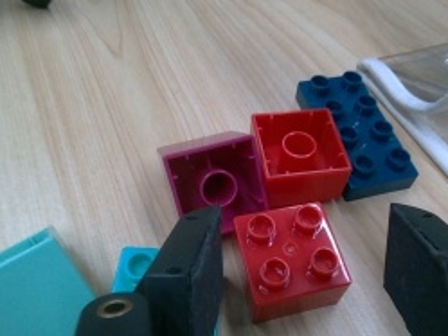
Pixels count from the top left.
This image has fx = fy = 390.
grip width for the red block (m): 0.030
